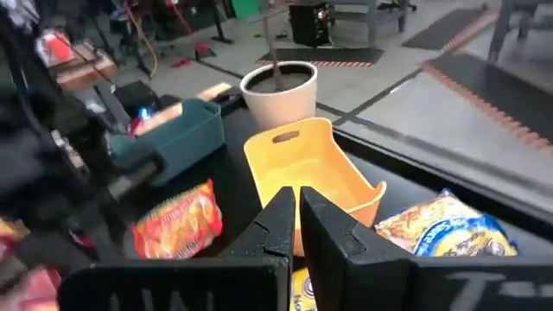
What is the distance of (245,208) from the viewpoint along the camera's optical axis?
0.447 m

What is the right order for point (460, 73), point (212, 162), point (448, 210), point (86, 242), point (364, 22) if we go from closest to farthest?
point (86, 242)
point (448, 210)
point (212, 162)
point (460, 73)
point (364, 22)

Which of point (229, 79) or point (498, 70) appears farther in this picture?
point (229, 79)

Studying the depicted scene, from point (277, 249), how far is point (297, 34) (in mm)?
3841

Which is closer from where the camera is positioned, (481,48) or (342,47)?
(481,48)

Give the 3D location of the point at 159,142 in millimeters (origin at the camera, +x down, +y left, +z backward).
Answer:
(-26, 243, -592)

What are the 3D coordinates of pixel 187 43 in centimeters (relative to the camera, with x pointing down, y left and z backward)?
(-180.9, 141.7, -456.1)

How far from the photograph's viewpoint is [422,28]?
10.794ft

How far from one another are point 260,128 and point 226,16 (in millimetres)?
5205

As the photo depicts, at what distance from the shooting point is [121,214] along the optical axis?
26.5 centimetres

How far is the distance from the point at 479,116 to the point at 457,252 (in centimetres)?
198.1

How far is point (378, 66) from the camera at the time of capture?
2.727 metres

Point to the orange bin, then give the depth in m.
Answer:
(312,168), 0.478 m

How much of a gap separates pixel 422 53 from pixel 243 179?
2.910m

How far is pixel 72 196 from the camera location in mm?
239

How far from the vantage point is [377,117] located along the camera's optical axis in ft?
6.767

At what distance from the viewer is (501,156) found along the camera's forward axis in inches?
61.05

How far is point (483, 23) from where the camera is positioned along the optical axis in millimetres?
3047
